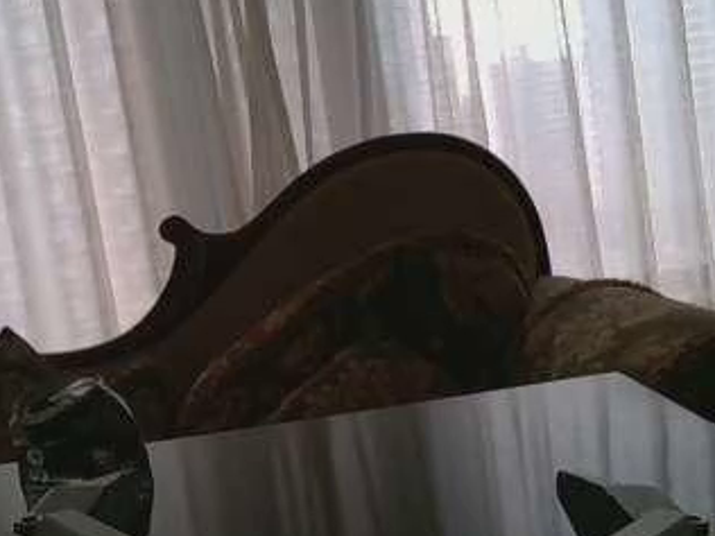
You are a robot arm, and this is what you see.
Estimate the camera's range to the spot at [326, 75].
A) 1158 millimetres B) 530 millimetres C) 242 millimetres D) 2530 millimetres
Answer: D
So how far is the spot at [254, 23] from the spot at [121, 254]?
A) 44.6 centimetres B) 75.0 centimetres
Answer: B
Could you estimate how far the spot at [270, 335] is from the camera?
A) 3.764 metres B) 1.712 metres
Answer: B
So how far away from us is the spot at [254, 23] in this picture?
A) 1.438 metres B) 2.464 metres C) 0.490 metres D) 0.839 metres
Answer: B
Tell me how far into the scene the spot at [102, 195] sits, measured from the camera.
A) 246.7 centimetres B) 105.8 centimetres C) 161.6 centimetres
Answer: A
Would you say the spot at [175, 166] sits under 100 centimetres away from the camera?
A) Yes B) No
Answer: B
